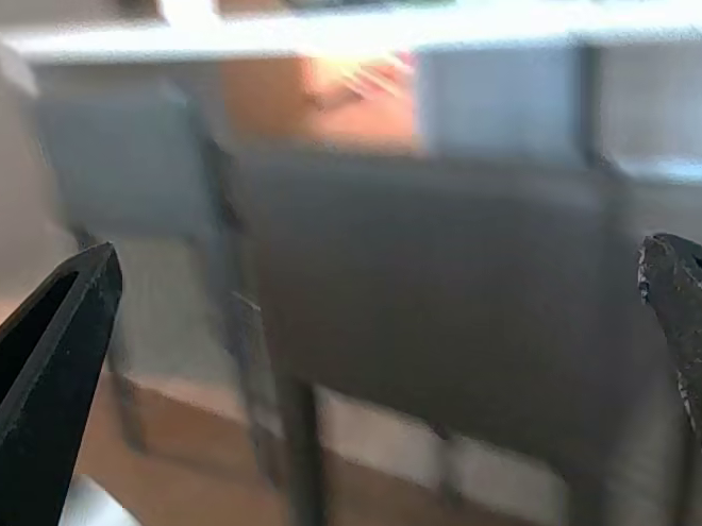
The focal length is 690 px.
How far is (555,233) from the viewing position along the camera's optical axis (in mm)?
451

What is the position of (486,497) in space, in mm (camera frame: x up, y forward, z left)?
(-427, 1220, -245)

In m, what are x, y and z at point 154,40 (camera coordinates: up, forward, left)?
(0.382, 1.165, 0.338)

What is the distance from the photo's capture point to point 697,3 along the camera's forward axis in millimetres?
718

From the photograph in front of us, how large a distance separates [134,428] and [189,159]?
75.7 centimetres

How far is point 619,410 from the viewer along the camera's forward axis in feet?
1.635

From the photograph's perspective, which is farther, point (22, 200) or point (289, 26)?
point (22, 200)

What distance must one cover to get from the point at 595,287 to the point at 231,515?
98.9 cm

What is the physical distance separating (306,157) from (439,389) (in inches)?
8.71

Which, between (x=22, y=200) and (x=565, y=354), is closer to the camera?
(x=565, y=354)

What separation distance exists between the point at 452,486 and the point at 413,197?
2.936 feet

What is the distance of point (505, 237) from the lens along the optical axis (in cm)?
47.4

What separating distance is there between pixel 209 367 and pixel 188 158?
81.8 cm

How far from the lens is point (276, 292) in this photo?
25.20 inches

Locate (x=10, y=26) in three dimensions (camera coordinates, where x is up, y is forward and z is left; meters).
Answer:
(0.876, 2.472, 1.260)

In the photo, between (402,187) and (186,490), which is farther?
(186,490)

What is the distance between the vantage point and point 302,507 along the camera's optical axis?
77.5 cm

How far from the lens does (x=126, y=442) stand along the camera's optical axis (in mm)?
1468

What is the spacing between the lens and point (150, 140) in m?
1.046

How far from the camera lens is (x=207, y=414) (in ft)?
5.031

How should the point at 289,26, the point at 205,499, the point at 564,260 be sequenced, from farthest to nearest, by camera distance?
the point at 205,499 > the point at 289,26 > the point at 564,260

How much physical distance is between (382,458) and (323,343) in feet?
2.583

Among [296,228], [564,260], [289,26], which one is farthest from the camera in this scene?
[289,26]
